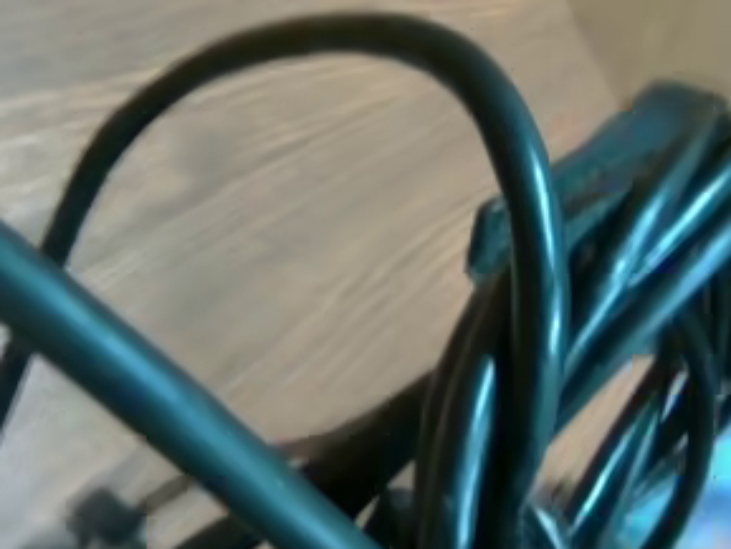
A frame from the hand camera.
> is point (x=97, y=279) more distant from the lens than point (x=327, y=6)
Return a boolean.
False
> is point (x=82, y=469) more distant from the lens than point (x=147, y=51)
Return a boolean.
False
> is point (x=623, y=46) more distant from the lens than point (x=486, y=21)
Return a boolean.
True
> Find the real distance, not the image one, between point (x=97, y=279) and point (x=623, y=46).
61.8 cm.
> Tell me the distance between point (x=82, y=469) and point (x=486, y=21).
51.0 cm.
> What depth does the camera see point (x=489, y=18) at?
71.9 cm.
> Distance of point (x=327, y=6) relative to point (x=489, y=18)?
19.9 cm.
